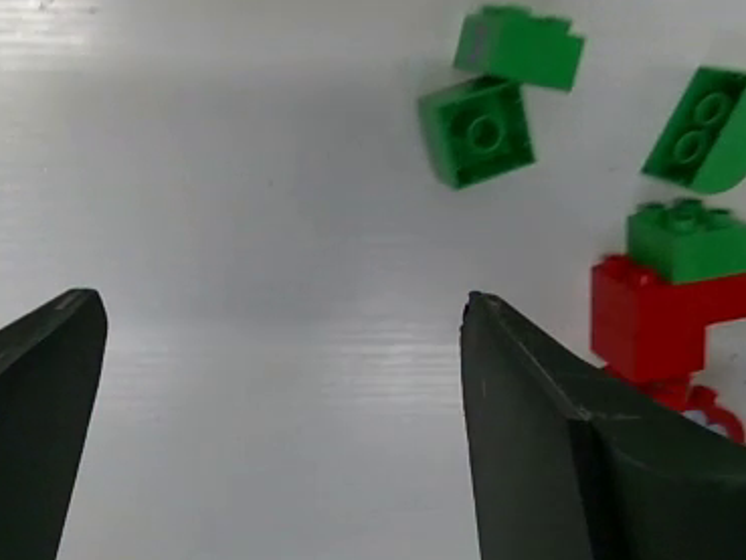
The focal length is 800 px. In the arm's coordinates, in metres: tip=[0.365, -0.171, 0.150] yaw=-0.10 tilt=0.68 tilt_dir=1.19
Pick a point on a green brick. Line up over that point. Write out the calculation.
Green brick: pixel (686, 241)
Going straight down, the gripper lands at: (196, 182)
Offset right in the picture ≈ 0.177 m
Offset up in the picture ≈ -0.023 m
Picture right, in the arm's axes = (cos(yaw), sin(yaw)) = (cos(-0.10), sin(-0.10)) = (0.995, -0.100)
Picture up, in the arm's axes = (-sin(yaw), cos(yaw)) = (0.100, 0.995)
Move = offset right · picture right + offset up · picture up = 0.177 · (0.995, -0.100) + (-0.023) · (0.100, 0.995) = (0.174, -0.041) m
New position = tip + move = (0.365, -0.171) + (0.174, -0.041) = (0.539, -0.212) m
Distance to move = √(0.174² + (-0.041)²) = 0.179 m
Lined up before the move (within 0.02 m)? 0.179 ≥ 0.02, so no
